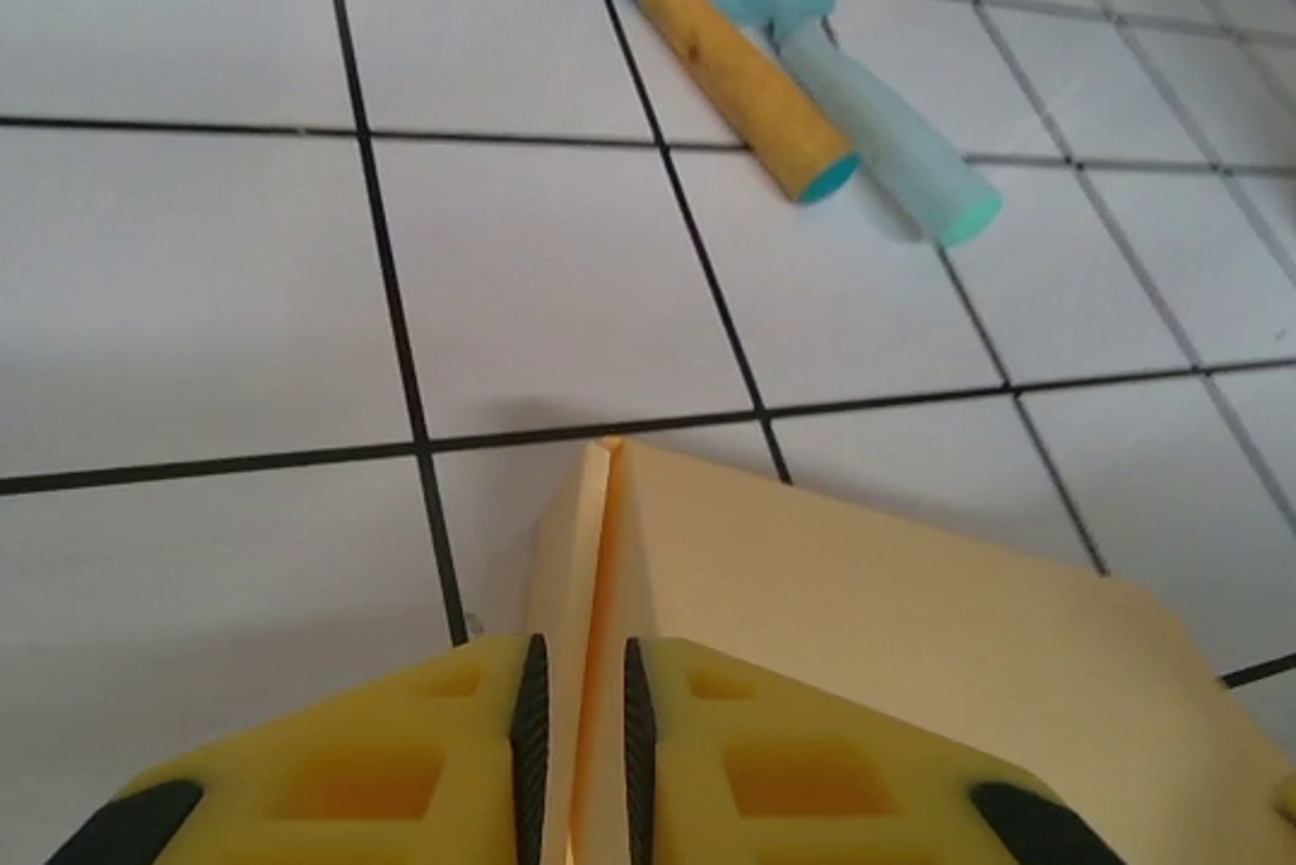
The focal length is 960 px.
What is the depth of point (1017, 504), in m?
0.289
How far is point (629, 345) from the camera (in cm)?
27.0
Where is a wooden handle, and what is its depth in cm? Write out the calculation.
Pixel: (752, 92)
Edge pixels: (716, 105), (767, 58)
Span in the image = sqrt((767 - 716)^2 + (105 - 58)^2) = 69 px
Actual span ≈ 2.3 cm
Depth = focal length * actual span / span in the image = 960 * 2.3 / 69 = 32.0 cm
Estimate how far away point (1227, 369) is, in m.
0.362
